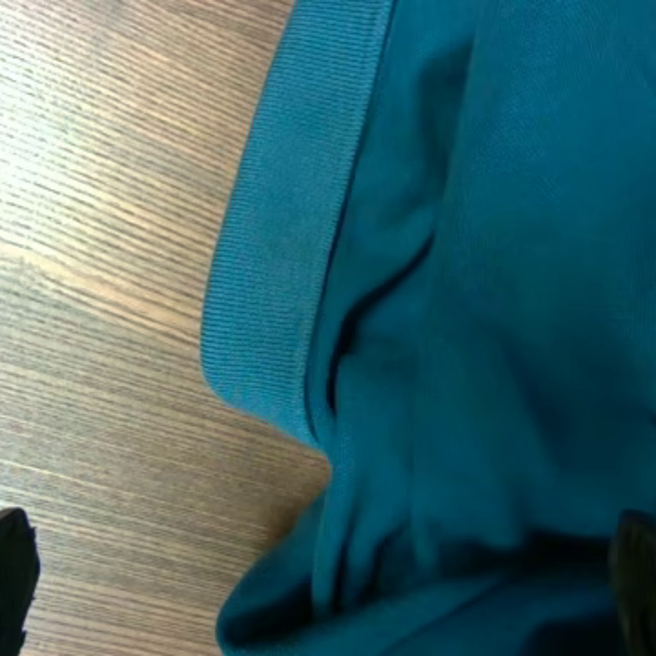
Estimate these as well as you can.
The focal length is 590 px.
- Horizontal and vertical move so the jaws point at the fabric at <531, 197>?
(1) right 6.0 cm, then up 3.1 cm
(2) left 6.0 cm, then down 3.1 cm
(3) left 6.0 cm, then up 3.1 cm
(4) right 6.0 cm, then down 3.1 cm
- 1
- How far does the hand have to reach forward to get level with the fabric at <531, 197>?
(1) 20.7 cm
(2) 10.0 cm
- 2
